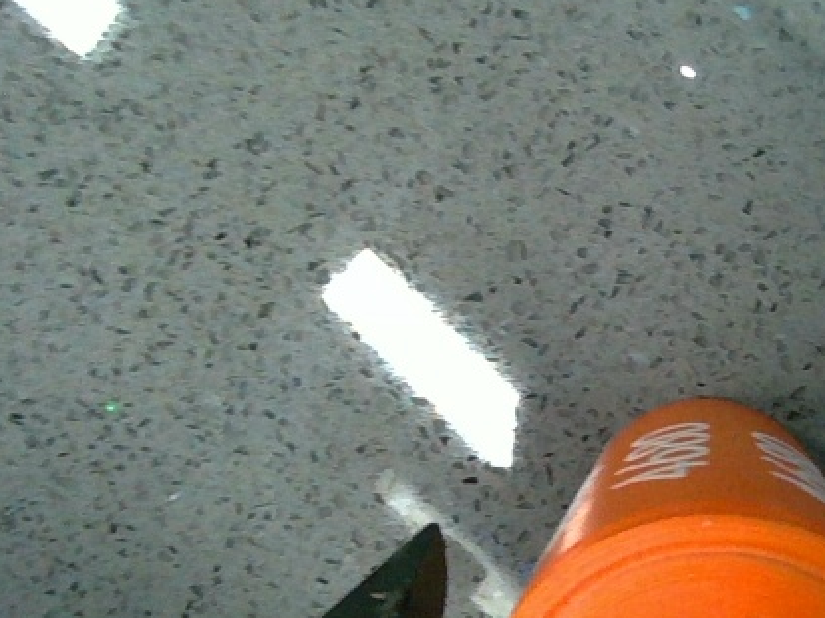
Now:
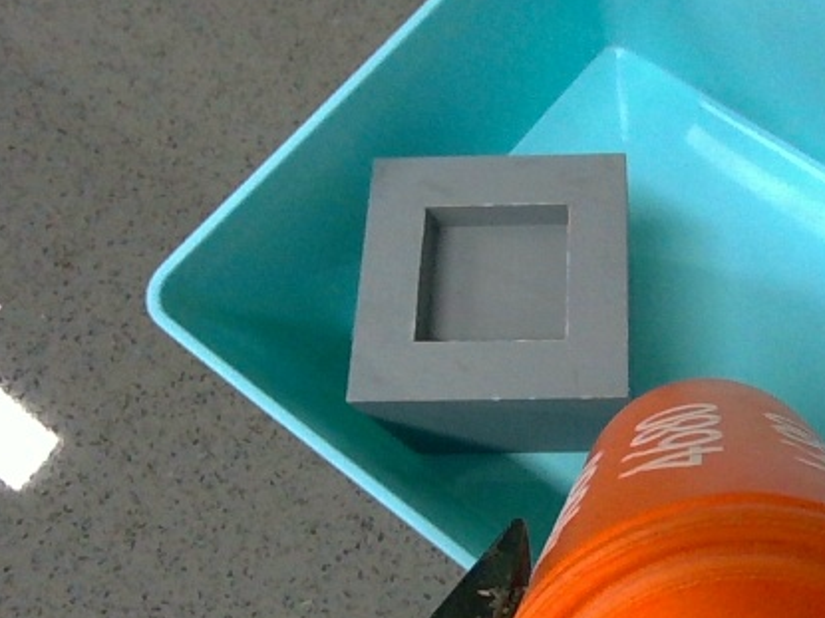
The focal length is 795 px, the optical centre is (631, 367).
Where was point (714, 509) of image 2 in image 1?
moved
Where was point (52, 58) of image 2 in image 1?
out of view
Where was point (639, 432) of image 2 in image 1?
moved
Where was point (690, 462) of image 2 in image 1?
moved
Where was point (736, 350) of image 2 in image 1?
out of view
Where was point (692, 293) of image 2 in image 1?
out of view
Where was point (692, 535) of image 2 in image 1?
moved
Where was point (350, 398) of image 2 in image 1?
out of view
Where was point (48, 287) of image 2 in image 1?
out of view
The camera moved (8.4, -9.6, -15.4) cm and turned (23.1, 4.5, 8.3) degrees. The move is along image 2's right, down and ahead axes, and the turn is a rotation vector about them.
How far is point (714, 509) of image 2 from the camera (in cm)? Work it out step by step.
Match in image 1: it moved, so can't triangulate
Depth by eye ≈ 6.5 cm
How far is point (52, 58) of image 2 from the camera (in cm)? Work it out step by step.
Match in image 1: out of view, so can't triangulate
Depth by eye ≈ 39.2 cm
